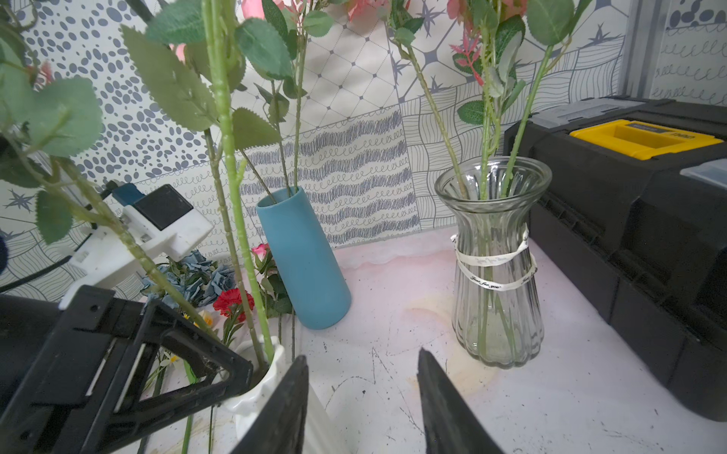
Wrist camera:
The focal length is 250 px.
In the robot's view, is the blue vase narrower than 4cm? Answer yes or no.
no
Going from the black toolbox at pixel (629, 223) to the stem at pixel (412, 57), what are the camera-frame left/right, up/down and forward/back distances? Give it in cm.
left: 19.9; up: 17.0; forward: 3.8
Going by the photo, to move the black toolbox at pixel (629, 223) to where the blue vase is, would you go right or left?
left
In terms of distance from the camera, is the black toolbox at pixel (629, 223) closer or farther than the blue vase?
closer
